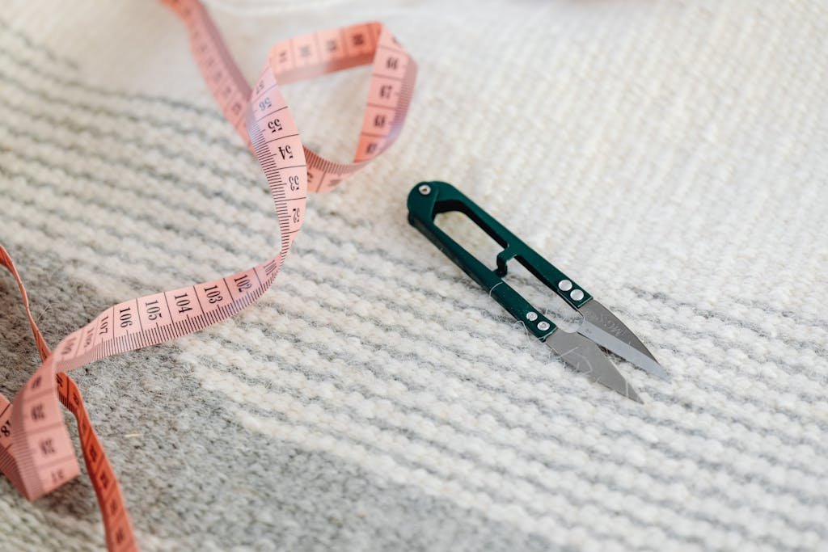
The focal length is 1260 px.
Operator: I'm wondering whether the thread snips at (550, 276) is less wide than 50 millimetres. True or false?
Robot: True
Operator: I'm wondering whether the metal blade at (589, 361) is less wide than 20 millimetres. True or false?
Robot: True
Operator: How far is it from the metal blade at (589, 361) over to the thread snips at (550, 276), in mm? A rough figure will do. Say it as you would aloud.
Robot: Thirty-four millimetres
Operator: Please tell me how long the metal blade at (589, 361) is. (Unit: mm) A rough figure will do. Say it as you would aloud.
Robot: Thirty-seven millimetres
